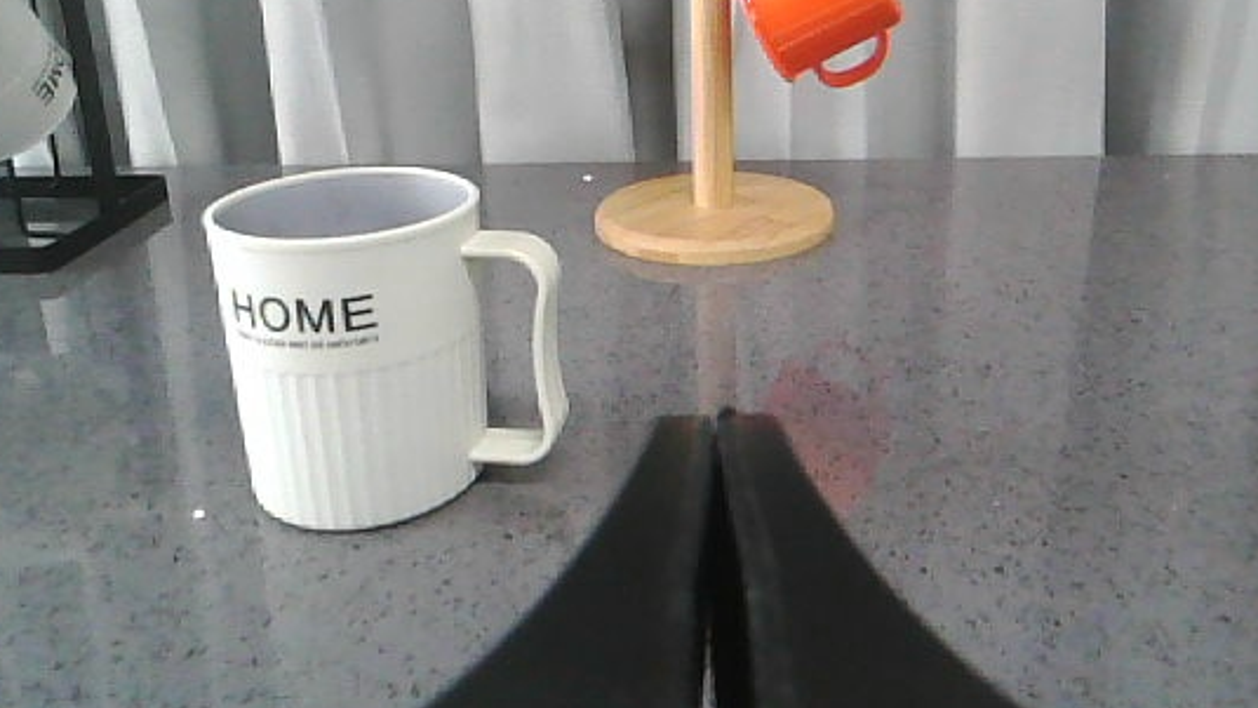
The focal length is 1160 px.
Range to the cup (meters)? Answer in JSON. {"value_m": 0.342}
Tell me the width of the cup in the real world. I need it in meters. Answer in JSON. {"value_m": 0.100}
